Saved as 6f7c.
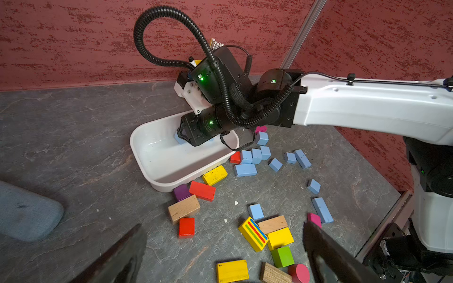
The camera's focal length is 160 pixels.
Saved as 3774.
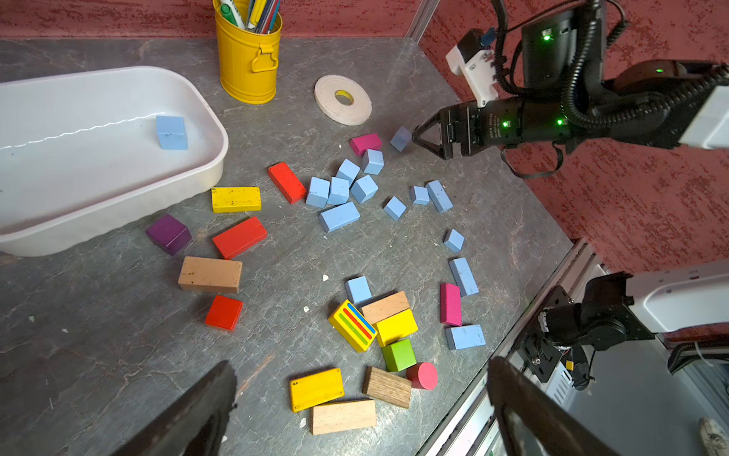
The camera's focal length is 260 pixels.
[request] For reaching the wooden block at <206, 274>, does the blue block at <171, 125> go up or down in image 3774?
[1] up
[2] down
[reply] 2
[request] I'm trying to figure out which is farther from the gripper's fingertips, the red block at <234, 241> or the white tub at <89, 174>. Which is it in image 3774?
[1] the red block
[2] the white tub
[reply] 2
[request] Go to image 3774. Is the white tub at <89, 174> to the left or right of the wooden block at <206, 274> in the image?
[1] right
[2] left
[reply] 2
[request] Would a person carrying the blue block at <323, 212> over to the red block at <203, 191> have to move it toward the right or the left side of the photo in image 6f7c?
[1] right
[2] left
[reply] 2
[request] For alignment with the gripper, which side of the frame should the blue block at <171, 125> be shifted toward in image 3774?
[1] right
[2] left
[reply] 1
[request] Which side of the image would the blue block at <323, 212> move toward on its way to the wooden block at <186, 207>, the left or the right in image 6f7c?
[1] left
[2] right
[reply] 1
